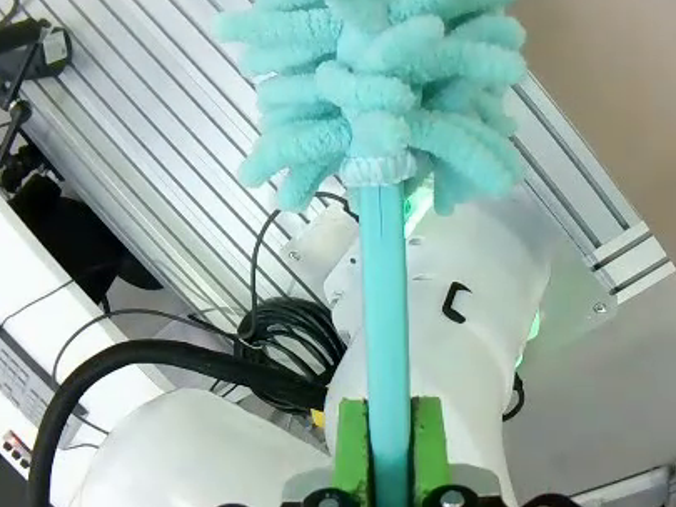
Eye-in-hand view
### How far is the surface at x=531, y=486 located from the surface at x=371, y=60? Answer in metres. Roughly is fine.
1.82 metres.

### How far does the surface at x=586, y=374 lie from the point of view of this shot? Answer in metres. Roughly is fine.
1.41 metres.

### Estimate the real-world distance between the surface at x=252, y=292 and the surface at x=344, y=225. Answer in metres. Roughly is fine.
0.15 metres.

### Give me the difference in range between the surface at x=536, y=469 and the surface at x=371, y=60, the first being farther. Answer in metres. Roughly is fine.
1.52 metres.

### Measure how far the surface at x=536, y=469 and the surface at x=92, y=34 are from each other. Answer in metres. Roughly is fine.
1.60 metres.

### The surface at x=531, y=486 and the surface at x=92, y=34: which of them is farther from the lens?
The surface at x=531, y=486.

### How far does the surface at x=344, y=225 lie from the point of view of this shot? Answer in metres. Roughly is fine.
0.55 metres.

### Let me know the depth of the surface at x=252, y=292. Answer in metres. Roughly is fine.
0.64 metres.

